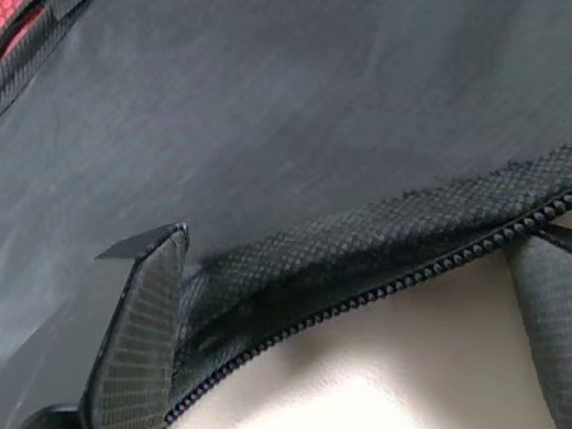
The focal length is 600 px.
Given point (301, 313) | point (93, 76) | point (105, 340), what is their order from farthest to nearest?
point (93, 76), point (301, 313), point (105, 340)

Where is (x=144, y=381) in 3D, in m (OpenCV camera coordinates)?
(-0.018, 0.022, 0.078)

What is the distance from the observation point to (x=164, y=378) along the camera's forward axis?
87mm

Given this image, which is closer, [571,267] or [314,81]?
[571,267]

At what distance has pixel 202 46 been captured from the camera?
0.444 ft

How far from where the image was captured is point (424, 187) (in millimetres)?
97

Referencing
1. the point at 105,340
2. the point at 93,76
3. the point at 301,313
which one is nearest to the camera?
the point at 105,340

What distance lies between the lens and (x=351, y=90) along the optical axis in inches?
4.35

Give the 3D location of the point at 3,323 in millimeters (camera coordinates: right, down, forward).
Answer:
(-65, 25, 138)

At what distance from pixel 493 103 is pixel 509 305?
0.035 meters

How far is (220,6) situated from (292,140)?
0.150 feet

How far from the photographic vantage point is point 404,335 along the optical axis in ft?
0.361

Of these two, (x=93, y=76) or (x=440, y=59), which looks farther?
(x=93, y=76)

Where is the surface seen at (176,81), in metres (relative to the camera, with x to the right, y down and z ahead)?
(-0.025, -0.031, 0.136)

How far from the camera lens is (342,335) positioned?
0.380 ft

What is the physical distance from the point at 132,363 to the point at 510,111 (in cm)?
6.8

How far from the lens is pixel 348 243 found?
97mm

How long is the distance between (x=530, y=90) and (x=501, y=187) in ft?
0.057

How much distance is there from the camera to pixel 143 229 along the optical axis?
12.4 cm

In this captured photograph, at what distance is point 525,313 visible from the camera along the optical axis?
9.0 cm

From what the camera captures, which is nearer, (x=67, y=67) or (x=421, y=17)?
(x=421, y=17)

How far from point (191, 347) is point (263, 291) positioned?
0.059ft
